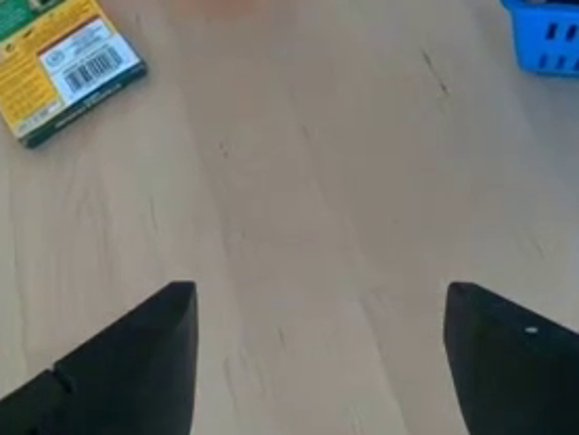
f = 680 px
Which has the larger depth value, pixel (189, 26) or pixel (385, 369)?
pixel (189, 26)
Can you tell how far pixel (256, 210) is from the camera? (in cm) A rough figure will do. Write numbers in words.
thirty centimetres
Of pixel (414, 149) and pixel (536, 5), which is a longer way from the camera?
pixel (414, 149)
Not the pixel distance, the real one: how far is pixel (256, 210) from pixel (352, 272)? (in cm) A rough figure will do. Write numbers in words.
five centimetres
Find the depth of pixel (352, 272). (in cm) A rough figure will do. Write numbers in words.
twenty-eight centimetres
